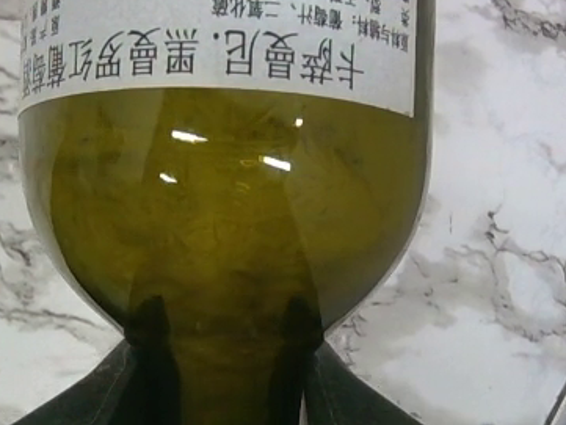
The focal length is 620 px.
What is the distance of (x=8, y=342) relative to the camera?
0.811 ft

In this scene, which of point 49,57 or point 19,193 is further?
point 19,193

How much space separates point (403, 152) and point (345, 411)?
0.130 feet

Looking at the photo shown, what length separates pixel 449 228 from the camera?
288 mm

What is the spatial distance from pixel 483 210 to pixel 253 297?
22.1 centimetres

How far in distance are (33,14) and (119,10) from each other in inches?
0.71

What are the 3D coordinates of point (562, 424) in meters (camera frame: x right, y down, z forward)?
(0.157, 0.119, 0.342)

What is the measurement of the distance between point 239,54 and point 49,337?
207 millimetres

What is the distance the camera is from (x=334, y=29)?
0.09m

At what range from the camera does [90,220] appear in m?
0.09

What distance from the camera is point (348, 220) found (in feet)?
0.30

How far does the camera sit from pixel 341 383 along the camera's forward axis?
0.327 ft

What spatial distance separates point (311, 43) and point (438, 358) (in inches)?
9.89

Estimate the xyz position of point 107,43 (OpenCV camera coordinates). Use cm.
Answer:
(-2.4, -2.3, 8.3)

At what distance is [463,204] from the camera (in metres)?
0.29

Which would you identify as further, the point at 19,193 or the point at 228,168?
the point at 19,193

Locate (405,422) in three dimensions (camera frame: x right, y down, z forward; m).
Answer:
(0.017, 0.029, 0.083)

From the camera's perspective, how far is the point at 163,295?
94 millimetres

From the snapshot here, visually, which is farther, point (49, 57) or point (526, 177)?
point (526, 177)

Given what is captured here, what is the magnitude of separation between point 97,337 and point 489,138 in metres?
0.19

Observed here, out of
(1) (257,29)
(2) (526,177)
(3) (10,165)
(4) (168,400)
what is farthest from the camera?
(2) (526,177)

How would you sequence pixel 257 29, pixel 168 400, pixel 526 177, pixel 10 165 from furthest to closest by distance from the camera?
pixel 526 177 → pixel 10 165 → pixel 168 400 → pixel 257 29

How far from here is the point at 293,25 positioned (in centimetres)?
8.2
